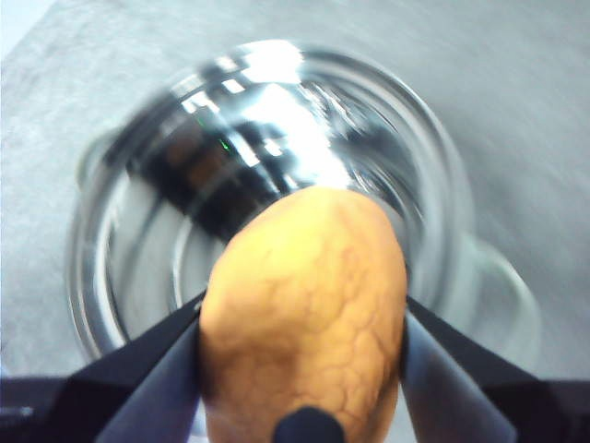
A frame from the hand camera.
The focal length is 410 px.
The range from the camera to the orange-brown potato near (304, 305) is 8.9 centimeters.
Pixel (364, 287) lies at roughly 9.6 centimeters from the camera.
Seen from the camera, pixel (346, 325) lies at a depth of 9.1 centimeters.
